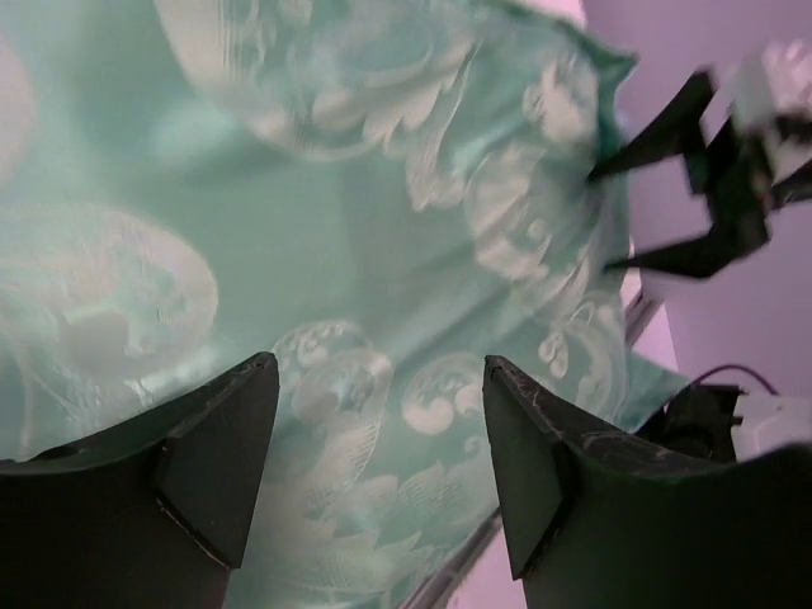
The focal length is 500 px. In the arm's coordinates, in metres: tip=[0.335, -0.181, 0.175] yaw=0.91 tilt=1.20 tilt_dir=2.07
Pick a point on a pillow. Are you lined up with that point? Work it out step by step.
Pillow: pixel (336, 184)
Where the gripper would land if it went straight down: (272, 367)
Error right in the picture ~ 0.027 m
Error up in the picture ~ 0.079 m
Picture right, in the arm's axes = (cos(yaw), sin(yaw)) = (cos(0.91), sin(0.91)) = (0.614, 0.790)
Picture up, in the arm's axes = (-sin(yaw), cos(yaw)) = (-0.790, 0.614)
Move = error right * picture right + error up * picture up = 0.027 * (0.614, 0.790) + 0.079 * (-0.790, 0.614) = (-0.046, 0.070) m
Goal = tip + move = (0.335, -0.181) + (-0.046, 0.070) = (0.289, -0.111) m
Distance to move = sqrt((-0.046)**2 + 0.070**2) = 0.084 m
Lined up (within 0.02 m)? 0.084 >= 0.02, so no
